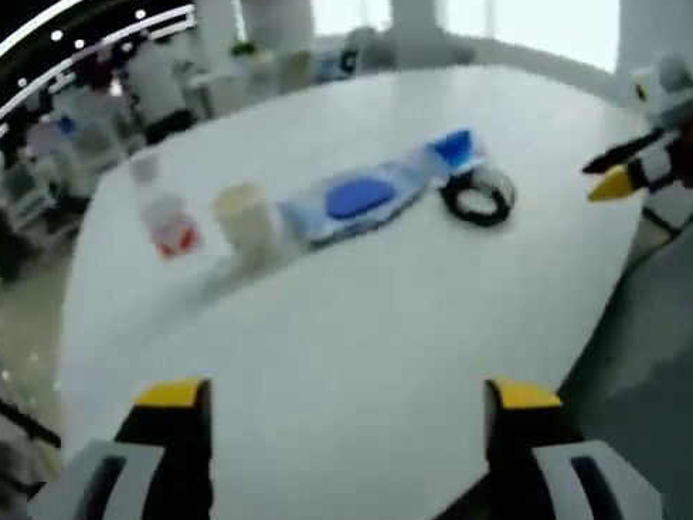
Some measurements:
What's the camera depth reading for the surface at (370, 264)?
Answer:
I'd estimate 13.1 inches.
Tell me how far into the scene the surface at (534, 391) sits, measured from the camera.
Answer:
It's about 3.4 inches away.
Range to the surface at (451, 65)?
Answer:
Somewhere near 55.9 inches.
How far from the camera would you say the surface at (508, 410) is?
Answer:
Looks like 3.2 inches.
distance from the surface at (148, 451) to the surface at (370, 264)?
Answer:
Around 11.4 inches, point to point.
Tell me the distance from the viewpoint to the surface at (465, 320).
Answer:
That's 10.4 inches.
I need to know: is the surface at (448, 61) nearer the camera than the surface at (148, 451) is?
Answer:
no
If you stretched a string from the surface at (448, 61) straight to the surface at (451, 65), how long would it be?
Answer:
approx 1.2 inches
